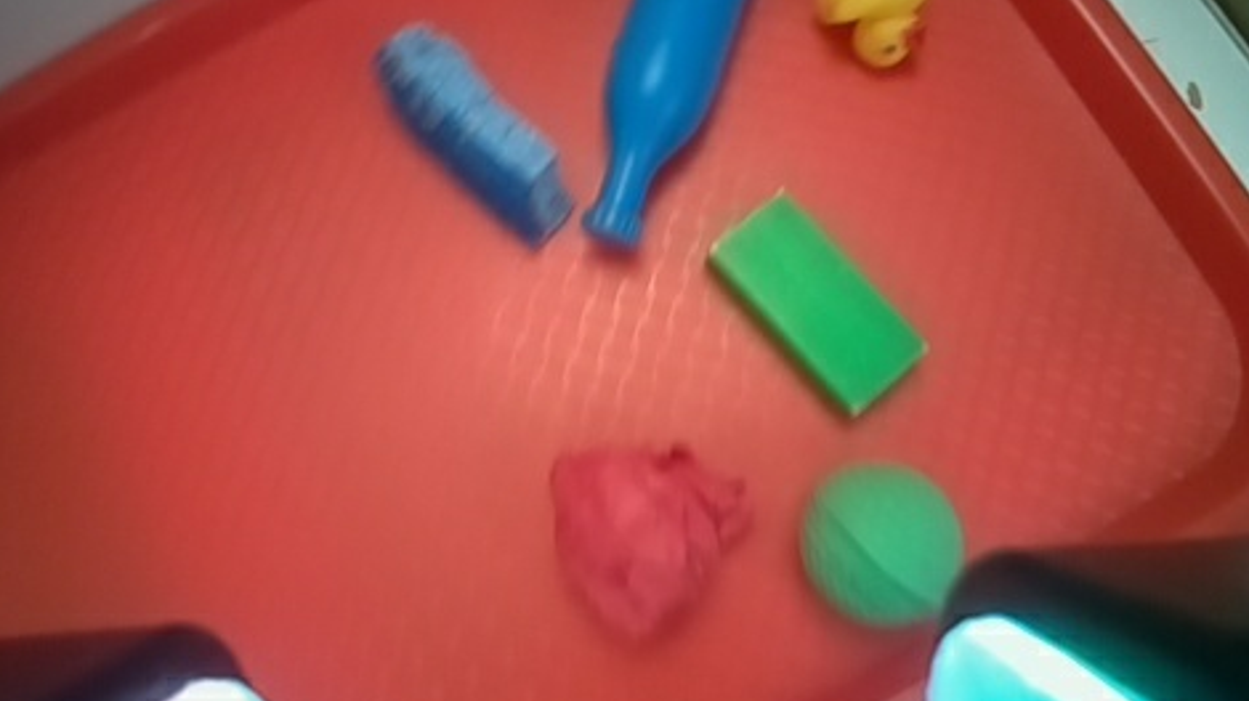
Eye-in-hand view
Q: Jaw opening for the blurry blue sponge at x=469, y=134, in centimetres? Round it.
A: 3 cm
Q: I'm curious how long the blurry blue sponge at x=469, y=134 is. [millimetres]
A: 81 mm
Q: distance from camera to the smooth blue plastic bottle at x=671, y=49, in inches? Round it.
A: 10 in
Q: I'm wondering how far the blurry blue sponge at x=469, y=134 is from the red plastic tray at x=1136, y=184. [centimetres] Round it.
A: 21 cm
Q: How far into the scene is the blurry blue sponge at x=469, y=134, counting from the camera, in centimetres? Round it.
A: 27 cm
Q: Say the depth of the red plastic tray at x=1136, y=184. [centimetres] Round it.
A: 27 cm
